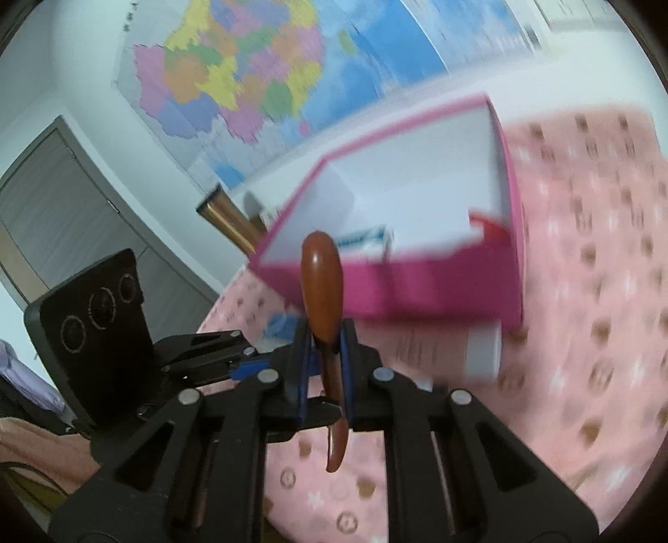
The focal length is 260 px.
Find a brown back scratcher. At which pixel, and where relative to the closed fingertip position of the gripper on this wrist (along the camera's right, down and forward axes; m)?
(324, 293), offset (-0.001, -0.024, -0.029)

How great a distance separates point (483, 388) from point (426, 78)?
371 mm

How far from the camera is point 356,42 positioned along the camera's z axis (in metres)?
0.27

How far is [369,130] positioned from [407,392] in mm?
410

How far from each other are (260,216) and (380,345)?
1.760 feet

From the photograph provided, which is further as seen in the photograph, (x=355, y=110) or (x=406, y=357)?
(x=355, y=110)

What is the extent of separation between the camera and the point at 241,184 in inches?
25.78

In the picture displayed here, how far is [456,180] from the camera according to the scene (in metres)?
0.32

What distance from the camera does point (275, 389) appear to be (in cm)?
7.3

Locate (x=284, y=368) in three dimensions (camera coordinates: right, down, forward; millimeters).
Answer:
(-14, 38, 85)

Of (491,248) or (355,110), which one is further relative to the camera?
(355,110)

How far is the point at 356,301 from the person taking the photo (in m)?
0.24

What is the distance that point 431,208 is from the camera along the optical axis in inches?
12.80

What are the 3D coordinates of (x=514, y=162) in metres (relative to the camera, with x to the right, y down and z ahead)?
(0.264, -0.137, 0.263)

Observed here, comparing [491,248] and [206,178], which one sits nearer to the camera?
[491,248]

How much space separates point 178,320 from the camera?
1.34 m

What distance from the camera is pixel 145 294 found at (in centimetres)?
120.9

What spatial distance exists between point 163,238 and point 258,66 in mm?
1286

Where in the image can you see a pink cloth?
(585, 259)
